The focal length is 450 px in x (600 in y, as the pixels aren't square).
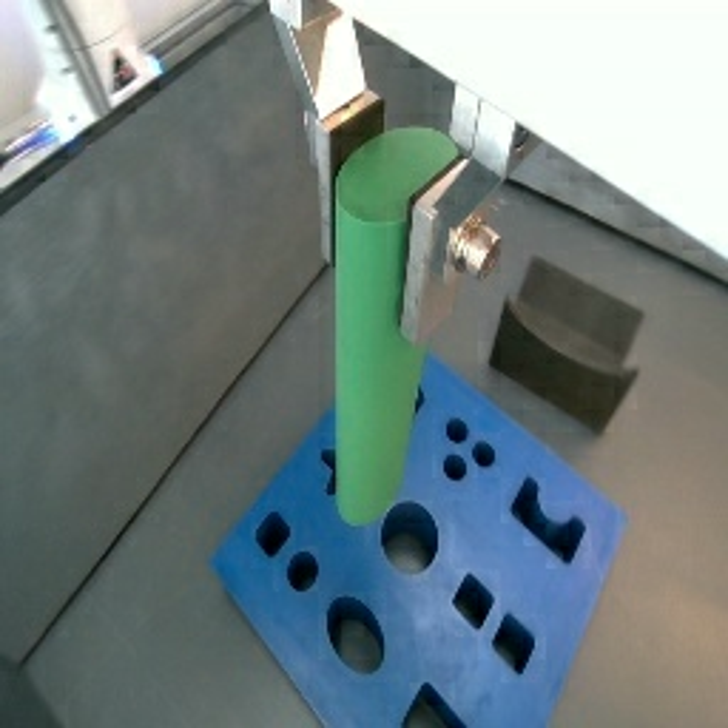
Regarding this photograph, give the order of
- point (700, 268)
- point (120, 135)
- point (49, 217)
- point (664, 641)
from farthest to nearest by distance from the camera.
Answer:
point (700, 268) > point (120, 135) > point (49, 217) > point (664, 641)

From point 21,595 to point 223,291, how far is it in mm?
258

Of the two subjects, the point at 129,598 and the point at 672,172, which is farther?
the point at 129,598

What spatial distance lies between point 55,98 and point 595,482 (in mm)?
707

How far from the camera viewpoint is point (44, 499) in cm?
36.1

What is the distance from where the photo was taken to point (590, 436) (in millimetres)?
428

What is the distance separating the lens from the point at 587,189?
557 millimetres

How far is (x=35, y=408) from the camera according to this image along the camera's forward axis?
1.177 feet

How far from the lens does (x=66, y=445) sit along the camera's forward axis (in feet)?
1.219

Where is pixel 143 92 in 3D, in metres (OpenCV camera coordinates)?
(-0.208, -0.203, 0.434)

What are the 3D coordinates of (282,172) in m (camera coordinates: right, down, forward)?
(-0.082, -0.166, 0.504)

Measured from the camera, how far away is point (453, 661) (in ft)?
0.983

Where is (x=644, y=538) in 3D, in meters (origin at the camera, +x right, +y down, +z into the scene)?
(0.250, 0.112, 0.382)

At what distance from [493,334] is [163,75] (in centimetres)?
40.0

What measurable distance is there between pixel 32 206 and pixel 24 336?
8.2 centimetres

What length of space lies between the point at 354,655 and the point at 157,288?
0.301 metres

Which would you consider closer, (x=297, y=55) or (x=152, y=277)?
(x=297, y=55)

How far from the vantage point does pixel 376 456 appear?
19.3 cm

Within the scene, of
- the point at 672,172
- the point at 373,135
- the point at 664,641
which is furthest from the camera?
the point at 664,641

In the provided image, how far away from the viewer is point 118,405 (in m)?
0.397

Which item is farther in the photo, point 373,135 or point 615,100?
point 373,135

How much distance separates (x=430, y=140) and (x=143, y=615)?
36.7 centimetres

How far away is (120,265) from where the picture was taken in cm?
40.1
